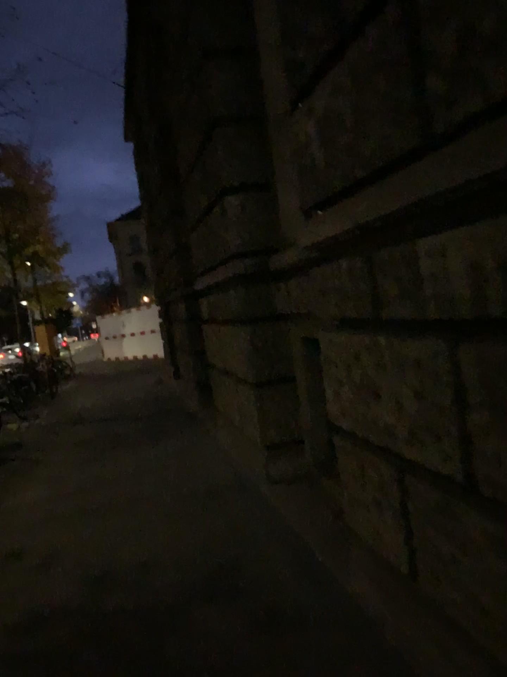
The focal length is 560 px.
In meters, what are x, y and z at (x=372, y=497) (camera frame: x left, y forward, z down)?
(-0.51, 2.38, 0.70)

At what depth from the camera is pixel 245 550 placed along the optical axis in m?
3.36

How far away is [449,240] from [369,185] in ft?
1.58

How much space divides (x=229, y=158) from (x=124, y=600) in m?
3.07

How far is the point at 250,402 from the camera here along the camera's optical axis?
4492mm

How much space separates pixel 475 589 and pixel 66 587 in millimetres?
2445

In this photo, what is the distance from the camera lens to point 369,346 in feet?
7.27

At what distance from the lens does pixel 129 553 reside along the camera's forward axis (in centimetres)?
361

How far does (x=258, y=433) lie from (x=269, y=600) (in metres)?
1.75

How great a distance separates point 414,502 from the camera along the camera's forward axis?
6.61ft

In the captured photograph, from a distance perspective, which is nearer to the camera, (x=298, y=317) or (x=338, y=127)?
(x=338, y=127)

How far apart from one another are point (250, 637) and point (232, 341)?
268cm

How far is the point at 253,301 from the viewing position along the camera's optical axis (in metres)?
4.47

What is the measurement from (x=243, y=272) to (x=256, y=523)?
1917mm

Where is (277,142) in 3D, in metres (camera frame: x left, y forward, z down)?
(-0.19, 4.38, -1.46)

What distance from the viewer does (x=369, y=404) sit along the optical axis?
228 centimetres

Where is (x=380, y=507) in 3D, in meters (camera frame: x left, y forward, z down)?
(-0.52, 2.31, 0.72)

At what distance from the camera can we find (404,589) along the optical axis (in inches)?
87.8

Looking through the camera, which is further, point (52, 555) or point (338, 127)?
point (52, 555)

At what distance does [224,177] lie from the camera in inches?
170
